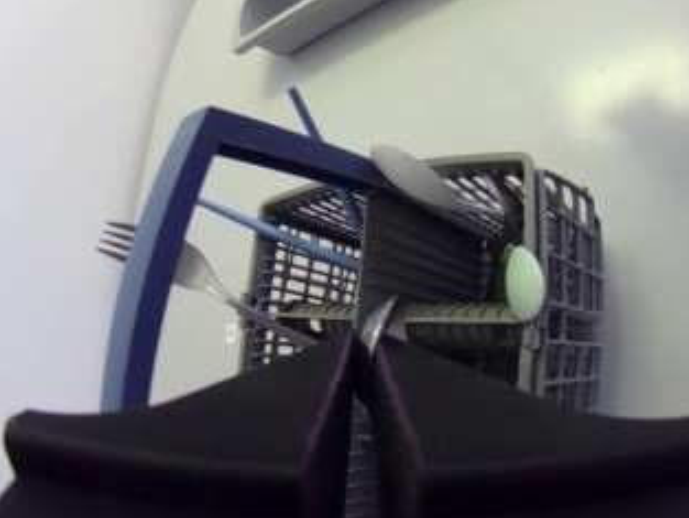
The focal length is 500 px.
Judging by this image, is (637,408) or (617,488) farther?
(637,408)

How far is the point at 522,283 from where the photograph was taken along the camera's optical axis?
0.498 feet

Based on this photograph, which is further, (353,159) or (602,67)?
(602,67)

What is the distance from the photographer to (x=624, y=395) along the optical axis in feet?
0.74

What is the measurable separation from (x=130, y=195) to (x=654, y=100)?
0.66 meters

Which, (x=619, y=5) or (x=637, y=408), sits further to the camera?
(x=619, y=5)

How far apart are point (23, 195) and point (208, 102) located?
0.28 m

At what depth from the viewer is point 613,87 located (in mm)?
257

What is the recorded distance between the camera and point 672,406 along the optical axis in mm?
207

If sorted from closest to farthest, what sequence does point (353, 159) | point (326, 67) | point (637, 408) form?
point (353, 159), point (637, 408), point (326, 67)

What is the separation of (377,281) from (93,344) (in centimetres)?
54.9

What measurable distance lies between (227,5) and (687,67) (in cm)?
59.4

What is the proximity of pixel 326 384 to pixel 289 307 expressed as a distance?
0.635 feet

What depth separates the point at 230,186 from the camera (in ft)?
1.65

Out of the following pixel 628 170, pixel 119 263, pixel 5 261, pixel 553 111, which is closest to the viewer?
pixel 628 170

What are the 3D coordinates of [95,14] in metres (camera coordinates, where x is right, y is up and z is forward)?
(-0.389, 0.366, 0.634)

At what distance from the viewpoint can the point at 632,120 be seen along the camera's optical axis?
0.25 meters

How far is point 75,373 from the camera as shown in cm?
59.0

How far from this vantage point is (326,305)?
258 millimetres

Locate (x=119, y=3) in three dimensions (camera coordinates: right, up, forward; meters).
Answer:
(-0.365, 0.399, 0.665)

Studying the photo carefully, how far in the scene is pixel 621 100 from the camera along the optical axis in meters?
0.25

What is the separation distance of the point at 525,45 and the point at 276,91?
268mm

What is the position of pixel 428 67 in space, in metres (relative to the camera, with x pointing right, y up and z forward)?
(0.064, 0.146, 0.358)
